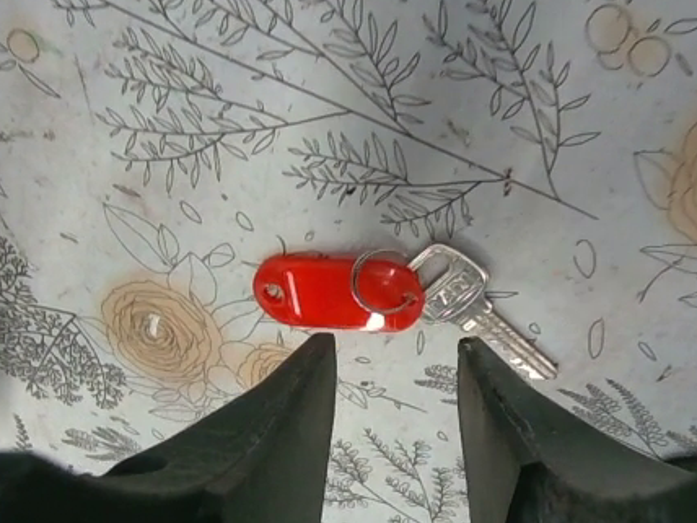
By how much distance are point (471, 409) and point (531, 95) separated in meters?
0.069

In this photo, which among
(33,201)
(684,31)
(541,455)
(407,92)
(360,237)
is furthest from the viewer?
(33,201)

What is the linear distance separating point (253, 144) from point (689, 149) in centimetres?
10.2

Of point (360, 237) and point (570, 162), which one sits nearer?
point (570, 162)

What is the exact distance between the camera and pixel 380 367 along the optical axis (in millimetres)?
187

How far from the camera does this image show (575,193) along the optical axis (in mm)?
146

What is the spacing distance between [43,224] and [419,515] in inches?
5.95

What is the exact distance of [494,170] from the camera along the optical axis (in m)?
0.149

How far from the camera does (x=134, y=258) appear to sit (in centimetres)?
19.0

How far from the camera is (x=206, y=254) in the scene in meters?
0.183

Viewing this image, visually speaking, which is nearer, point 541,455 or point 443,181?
point 541,455

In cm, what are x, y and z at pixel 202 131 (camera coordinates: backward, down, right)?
(-16.4, -3.3, -3.6)

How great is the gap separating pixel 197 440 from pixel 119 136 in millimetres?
109

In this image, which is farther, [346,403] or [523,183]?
[346,403]

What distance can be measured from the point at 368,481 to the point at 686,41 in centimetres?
16.0

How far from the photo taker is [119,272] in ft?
0.637

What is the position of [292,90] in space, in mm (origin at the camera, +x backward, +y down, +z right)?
(-152, -40, -13)

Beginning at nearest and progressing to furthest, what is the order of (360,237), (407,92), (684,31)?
(684,31), (407,92), (360,237)

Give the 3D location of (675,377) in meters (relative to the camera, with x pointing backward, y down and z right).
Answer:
(-0.163, 0.031, 0.087)

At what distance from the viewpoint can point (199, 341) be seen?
7.87 inches

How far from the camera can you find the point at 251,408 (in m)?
0.099

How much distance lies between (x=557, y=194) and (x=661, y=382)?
6.2 cm

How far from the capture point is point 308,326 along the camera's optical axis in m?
0.182
